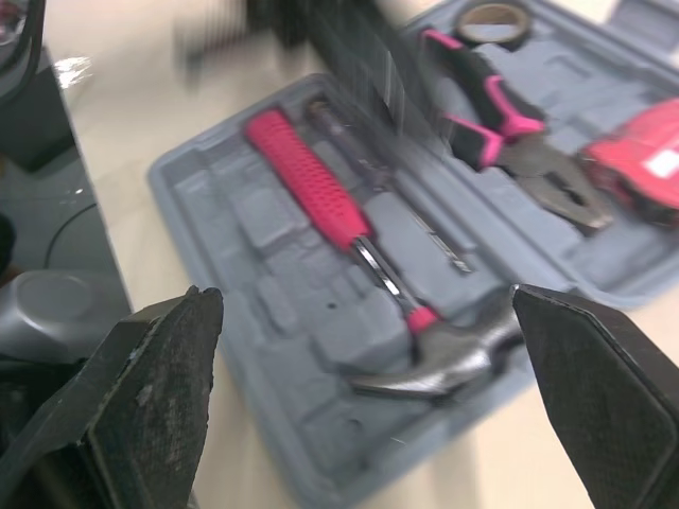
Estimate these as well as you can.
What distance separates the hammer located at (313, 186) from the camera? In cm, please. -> Roughly 20.2 cm from the viewpoint.
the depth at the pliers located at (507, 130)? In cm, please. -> 19.8 cm, roughly.
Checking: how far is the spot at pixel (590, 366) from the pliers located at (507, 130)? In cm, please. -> Close to 15.4 cm.
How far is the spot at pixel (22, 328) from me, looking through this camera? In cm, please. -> That's 32.7 cm.
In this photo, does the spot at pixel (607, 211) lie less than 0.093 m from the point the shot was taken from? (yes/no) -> No
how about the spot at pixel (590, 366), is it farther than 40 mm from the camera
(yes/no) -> Yes
